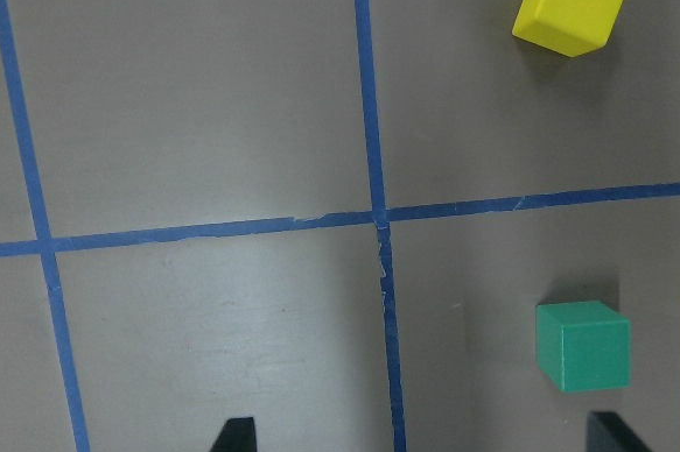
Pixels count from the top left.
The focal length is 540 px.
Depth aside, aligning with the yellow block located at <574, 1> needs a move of one hundred eight millimetres to the right and one hundred seventy-nine millimetres up.
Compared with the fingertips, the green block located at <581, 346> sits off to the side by one hundred twenty-six millimetres to the right.
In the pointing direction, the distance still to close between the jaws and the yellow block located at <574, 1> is one hundred ninety-three millimetres.
